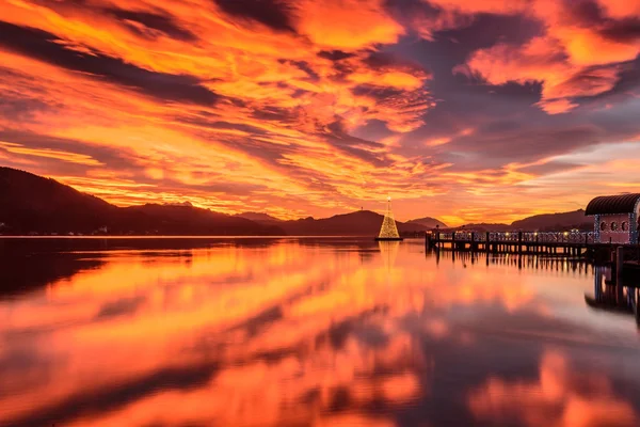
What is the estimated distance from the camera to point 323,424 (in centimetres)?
1025

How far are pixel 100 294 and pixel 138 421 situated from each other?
2461cm

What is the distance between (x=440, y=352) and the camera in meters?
16.5

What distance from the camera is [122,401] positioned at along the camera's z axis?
38.1 ft

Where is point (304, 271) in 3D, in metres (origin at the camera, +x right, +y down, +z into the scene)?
(-1.66, 6.25, 50.34)

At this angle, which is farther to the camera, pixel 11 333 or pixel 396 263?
pixel 396 263

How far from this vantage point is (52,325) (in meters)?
21.8

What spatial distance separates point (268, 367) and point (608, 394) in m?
9.55

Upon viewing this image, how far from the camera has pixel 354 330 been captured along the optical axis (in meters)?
20.6

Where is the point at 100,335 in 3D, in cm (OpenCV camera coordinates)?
(-917, 511, 1959)

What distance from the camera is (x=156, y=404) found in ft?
37.7

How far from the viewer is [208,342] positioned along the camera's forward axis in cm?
1842

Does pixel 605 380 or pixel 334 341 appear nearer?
pixel 605 380

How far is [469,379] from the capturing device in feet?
43.7

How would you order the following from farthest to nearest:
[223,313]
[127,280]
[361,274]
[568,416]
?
[361,274]
[127,280]
[223,313]
[568,416]

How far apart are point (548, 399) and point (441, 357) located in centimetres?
445

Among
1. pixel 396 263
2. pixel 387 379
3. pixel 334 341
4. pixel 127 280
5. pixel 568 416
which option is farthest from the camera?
pixel 396 263

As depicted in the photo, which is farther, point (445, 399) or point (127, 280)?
point (127, 280)

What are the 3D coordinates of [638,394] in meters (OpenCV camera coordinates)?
(8.30, 4.71, 12.20)

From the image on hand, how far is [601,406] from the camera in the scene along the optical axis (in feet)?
37.7

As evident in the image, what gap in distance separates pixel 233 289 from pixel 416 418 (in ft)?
85.3

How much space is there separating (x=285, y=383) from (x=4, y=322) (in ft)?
54.4

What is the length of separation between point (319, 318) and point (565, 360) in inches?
452
